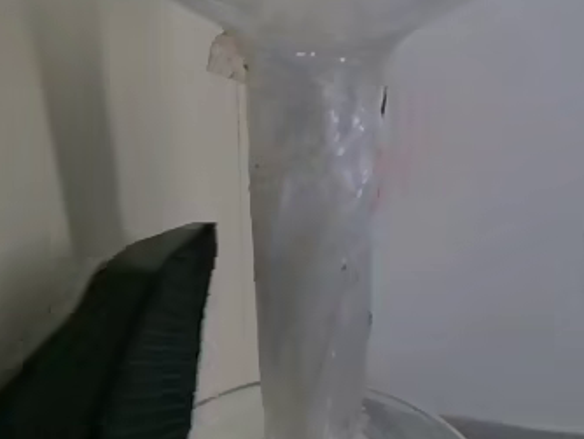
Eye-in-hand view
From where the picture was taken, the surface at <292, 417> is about 113 mm away.
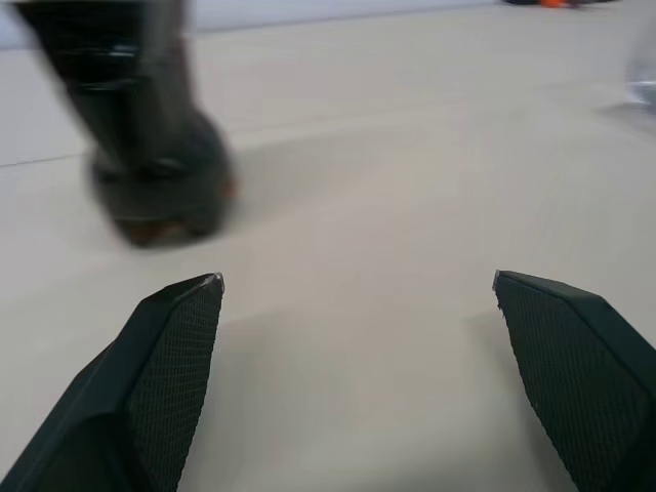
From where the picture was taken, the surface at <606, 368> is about 63 mm away.
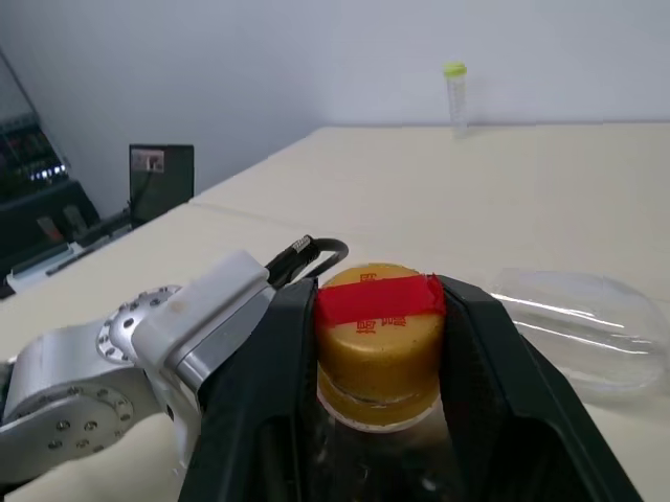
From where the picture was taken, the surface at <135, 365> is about 208 mm away.
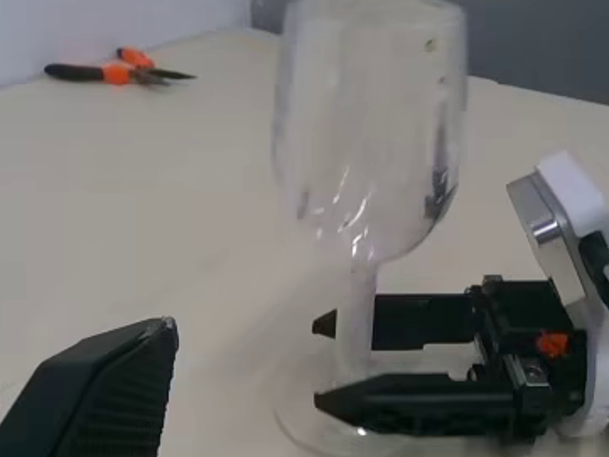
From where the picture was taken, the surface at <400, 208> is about 219 mm away.
